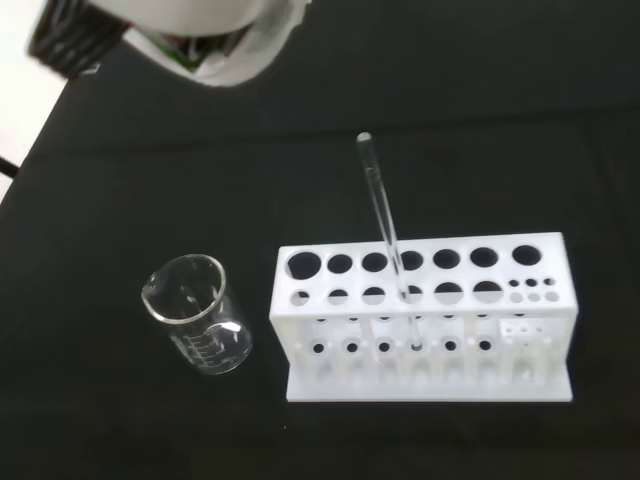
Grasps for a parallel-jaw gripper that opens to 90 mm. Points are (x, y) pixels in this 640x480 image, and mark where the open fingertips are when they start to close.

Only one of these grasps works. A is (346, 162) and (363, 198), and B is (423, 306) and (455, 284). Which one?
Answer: A

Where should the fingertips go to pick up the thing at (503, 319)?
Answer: [[346, 186], [383, 158]]

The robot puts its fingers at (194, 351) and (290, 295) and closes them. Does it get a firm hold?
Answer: No

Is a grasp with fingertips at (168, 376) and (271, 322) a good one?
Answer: No

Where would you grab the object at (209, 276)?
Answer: [[148, 335], [242, 280]]

